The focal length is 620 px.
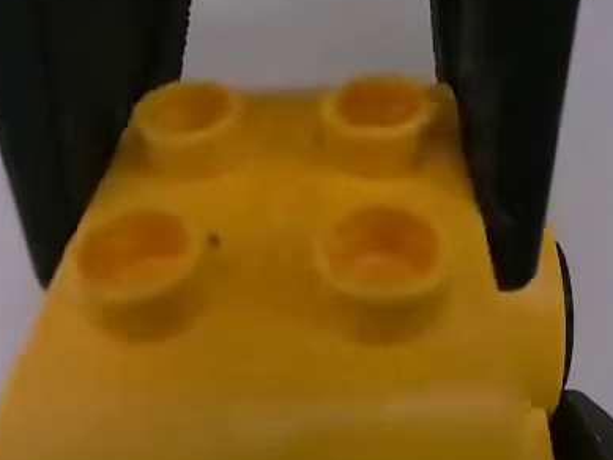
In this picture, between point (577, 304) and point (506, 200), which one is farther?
point (577, 304)

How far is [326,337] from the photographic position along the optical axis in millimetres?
41

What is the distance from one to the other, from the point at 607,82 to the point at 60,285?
0.15 metres

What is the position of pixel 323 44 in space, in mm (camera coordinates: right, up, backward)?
(5, 50, -164)

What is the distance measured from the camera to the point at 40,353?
1.63 inches

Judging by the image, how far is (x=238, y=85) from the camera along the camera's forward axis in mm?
157

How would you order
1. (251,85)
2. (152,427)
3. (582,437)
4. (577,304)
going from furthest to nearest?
(251,85), (577,304), (582,437), (152,427)

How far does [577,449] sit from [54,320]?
61mm

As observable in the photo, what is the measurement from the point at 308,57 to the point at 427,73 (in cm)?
3.2

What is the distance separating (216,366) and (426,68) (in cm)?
13.2

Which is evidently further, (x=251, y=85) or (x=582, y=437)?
(x=251, y=85)

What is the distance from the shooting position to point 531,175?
4.8 centimetres

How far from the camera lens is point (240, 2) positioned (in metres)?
0.18

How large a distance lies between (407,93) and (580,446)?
0.157 ft

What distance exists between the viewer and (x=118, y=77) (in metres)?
0.06

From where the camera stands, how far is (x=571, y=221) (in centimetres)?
12.6

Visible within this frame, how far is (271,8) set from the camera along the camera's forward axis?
175 mm

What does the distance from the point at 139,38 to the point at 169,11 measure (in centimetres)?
1.4

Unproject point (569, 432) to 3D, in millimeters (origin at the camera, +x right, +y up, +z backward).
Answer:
(32, -25, -74)

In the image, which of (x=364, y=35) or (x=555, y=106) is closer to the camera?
(x=555, y=106)

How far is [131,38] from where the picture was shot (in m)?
0.07

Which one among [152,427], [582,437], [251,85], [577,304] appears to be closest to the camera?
[152,427]

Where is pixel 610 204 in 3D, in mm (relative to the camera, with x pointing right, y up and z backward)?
(65, 6, -127)
